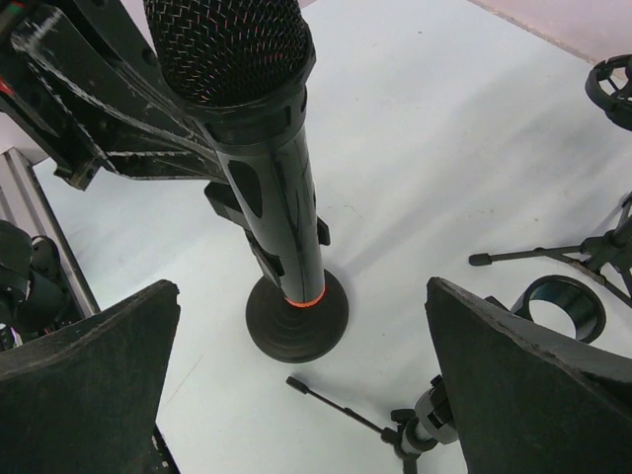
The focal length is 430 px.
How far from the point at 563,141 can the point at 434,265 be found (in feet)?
0.778

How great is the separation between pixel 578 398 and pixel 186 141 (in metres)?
0.193

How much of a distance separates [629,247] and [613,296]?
7.3cm

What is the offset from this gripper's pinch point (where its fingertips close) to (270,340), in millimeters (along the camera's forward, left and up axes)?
(290, 43, -89)

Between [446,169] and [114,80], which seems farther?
[446,169]

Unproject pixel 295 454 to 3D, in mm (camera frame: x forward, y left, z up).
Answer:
(392, 19, -202)

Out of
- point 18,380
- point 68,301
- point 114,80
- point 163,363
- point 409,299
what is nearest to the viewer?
point 18,380

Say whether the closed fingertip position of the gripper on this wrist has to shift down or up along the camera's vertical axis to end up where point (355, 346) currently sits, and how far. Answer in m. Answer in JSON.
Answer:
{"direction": "down", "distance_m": 0.094}

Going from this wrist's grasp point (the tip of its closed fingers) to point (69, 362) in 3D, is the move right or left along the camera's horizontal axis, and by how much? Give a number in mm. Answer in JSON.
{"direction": "left", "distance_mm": 41}

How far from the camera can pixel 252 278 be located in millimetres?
487

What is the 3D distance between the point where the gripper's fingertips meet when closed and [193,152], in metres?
0.115

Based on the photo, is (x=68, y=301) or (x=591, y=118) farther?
(x=591, y=118)

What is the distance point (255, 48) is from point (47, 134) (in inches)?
5.62

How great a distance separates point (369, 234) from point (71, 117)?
13.90 inches

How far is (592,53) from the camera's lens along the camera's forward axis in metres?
0.605

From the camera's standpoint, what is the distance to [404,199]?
0.515m

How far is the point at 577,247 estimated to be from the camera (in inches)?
16.95

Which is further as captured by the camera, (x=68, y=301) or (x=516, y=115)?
(x=516, y=115)

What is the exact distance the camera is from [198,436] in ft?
1.344

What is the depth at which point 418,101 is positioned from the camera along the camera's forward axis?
0.591m

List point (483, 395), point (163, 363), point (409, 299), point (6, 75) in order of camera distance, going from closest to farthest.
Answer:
1. point (483, 395)
2. point (163, 363)
3. point (6, 75)
4. point (409, 299)

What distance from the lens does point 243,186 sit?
178mm

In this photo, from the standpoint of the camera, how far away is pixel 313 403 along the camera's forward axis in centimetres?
41.2

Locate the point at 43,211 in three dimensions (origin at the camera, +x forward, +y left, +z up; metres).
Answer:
(0.572, 0.376, 0.035)

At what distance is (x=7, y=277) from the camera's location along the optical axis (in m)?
0.382

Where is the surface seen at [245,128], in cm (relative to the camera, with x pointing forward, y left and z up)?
(14.5, 2.4, 3.7)

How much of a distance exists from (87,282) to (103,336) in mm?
484
